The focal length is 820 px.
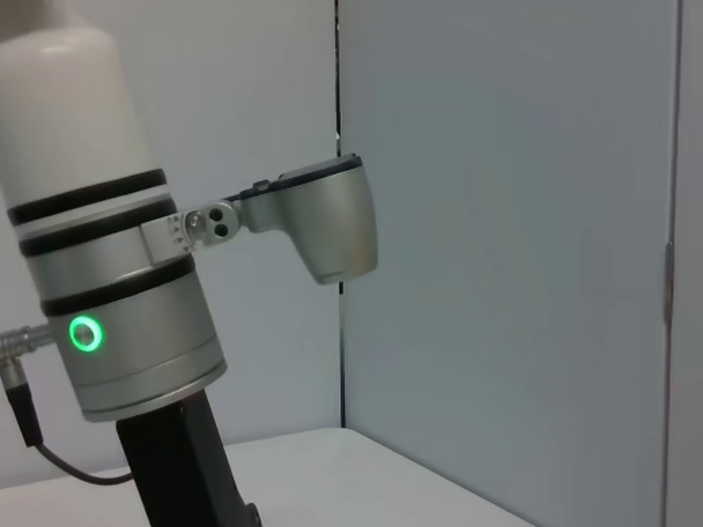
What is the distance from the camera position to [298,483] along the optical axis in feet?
2.22

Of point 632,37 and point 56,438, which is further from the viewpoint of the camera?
point 56,438

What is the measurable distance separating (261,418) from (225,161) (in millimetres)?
249

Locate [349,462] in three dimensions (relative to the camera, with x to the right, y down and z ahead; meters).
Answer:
(-0.002, 0.175, 0.721)

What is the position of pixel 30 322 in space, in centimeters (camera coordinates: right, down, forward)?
(-26.6, 4.9, 69.8)

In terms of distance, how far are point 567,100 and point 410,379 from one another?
0.972 feet

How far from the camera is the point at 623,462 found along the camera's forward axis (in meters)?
0.51

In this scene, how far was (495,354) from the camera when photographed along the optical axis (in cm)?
61.0

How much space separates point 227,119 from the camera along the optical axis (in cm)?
75.0

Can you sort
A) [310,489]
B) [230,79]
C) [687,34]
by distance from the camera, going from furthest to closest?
[230,79] → [310,489] → [687,34]

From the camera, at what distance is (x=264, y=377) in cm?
79.3

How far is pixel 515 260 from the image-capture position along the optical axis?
0.58m

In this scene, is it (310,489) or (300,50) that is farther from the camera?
(300,50)

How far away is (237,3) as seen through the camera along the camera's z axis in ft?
2.43

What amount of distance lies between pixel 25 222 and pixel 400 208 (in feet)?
1.46

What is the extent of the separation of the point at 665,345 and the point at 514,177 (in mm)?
164

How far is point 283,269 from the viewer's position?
79.0cm

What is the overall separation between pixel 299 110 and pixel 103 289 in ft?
1.67

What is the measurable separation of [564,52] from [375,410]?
392 millimetres

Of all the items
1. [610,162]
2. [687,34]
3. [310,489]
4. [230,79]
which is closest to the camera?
[687,34]

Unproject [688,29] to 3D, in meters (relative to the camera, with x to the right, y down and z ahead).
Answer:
(0.183, -0.128, 0.442)

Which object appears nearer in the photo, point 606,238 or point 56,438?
point 606,238

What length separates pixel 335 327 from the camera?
0.82 meters
